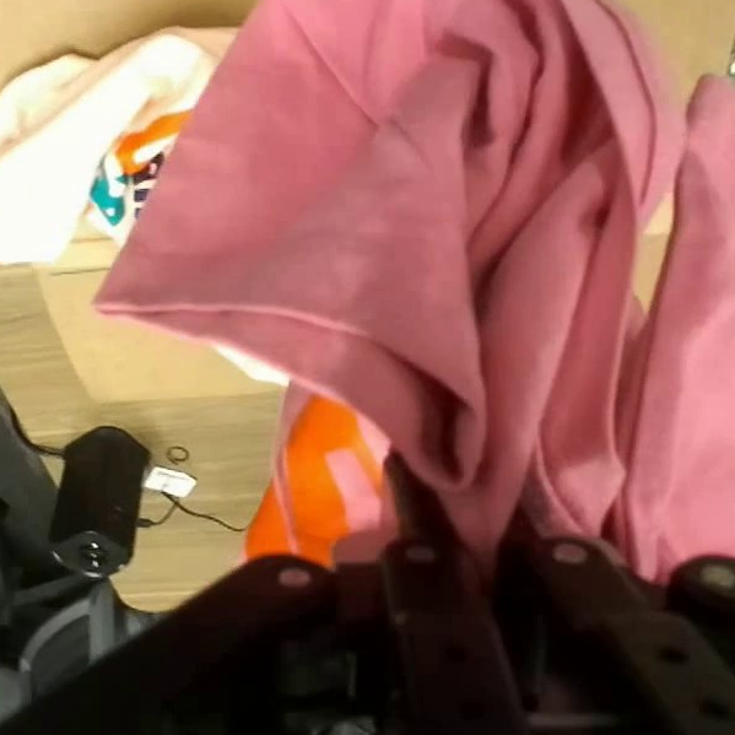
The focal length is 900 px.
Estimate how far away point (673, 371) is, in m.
0.145
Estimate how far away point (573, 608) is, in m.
0.112
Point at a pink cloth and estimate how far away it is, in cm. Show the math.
Position in the image: (438, 141)
Edges: (405, 458), (657, 67)
Size in pixels = √((657 - 405)² + (458 - 67)²) = 465 px
Real size ≈ 8.1 cm
Distance from the camera = focal length × real size / size in pixels = 900 × 8.1 / 465 = 15.7 cm
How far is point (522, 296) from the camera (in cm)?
14.6
